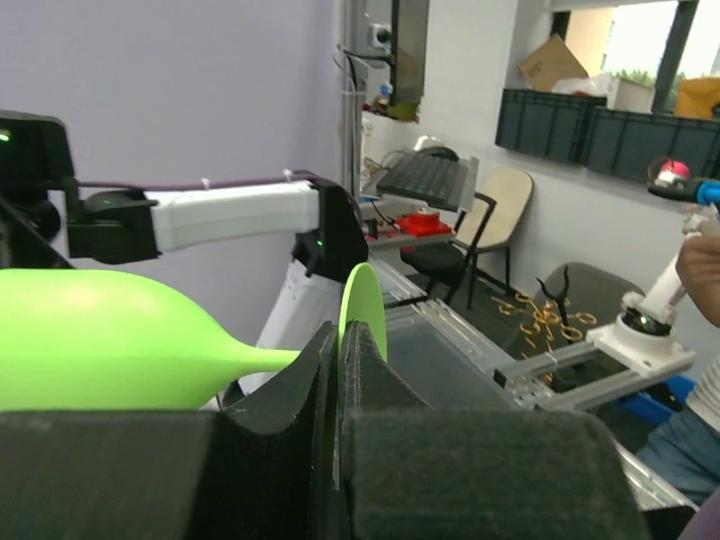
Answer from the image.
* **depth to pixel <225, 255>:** 820 mm
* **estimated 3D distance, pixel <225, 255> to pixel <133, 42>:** 363 mm
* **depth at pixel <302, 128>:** 779 mm
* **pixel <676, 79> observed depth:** 2151 mm
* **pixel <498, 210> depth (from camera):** 2909 mm
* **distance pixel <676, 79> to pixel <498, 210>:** 1136 mm
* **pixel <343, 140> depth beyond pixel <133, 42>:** 181 mm
